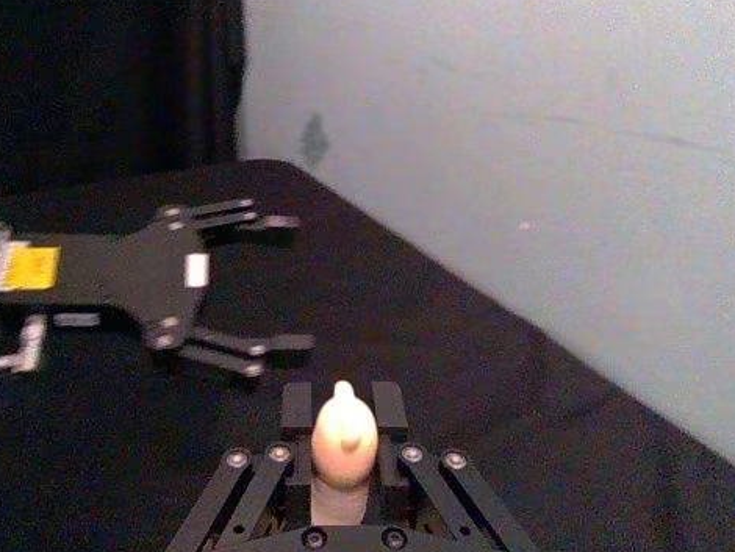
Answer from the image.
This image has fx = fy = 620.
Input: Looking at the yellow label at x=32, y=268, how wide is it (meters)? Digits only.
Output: 0.022
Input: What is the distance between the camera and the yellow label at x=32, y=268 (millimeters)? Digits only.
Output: 291
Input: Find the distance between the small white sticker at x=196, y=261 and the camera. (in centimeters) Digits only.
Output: 30.5
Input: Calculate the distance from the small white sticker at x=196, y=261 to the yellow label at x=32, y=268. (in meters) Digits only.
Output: 0.077
